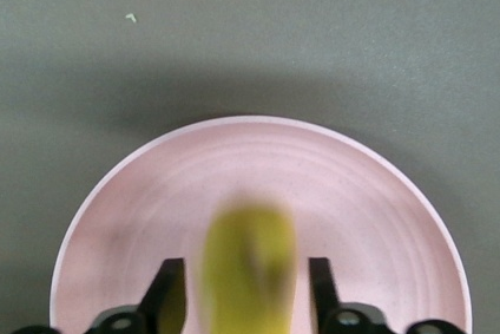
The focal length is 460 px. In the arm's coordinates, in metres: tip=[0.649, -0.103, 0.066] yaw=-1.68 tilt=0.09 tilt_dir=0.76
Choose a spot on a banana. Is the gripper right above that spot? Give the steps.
Banana: at (247, 307)
Spot straight below the gripper: (260, 245)
Offset right in the picture ≈ -0.005 m
Offset up in the picture ≈ -0.024 m
Picture right, in the arm's axes = (cos(yaw), sin(yaw)) = (cos(-1.68), sin(-1.68)) = (-0.109, -0.994)
Picture up, in the arm's axes = (-sin(yaw), cos(yaw)) = (0.994, -0.109)
Move = offset right * picture right + offset up * picture up = -0.005 * (-0.109, -0.994) + (-0.024) * (0.994, -0.109) = (-0.023, 0.008) m
New position = tip + move = (0.649, -0.103) + (-0.023, 0.008) = (0.626, -0.095) m
Length of the move = sqrt((-0.023)^2 + 0.008^2) = 0.024 m
Lined up (within 0.02 m)? 0.024 >= 0.02, so no
